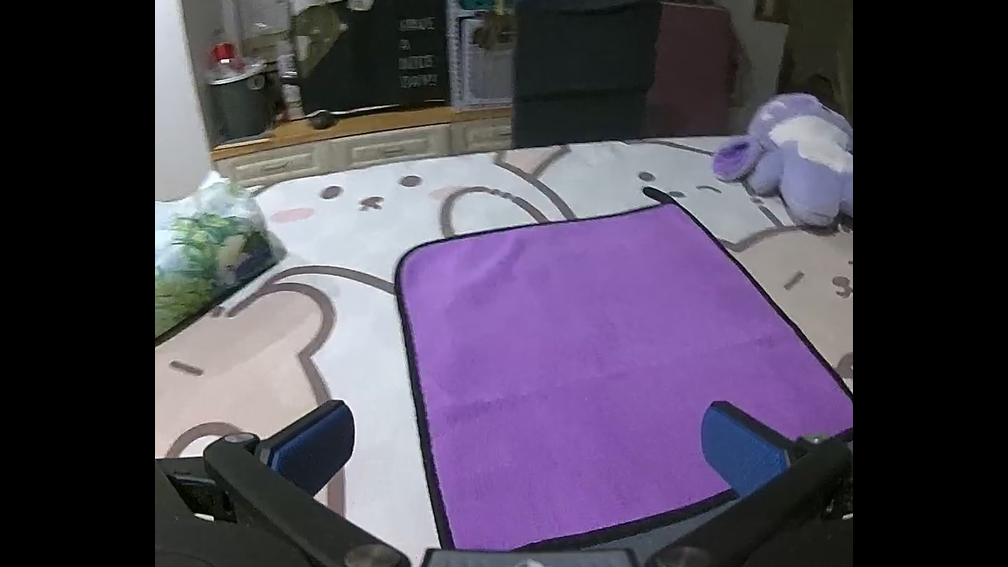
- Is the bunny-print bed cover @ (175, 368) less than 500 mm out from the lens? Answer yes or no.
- Yes.
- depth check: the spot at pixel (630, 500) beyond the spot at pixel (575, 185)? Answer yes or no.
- No.
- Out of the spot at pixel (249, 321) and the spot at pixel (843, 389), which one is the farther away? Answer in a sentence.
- The spot at pixel (249, 321) is deeper.
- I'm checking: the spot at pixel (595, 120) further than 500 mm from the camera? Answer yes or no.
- Yes.
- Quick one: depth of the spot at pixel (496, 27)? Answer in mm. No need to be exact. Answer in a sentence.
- I'd estimate 1839 mm.
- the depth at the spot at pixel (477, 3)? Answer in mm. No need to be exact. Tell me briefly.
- 1772 mm from the camera.
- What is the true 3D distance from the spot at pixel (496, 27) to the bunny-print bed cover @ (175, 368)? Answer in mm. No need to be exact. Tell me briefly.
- Estimated: 1832 mm.
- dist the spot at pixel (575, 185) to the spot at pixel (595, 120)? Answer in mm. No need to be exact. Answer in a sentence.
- They're about 804 mm apart.
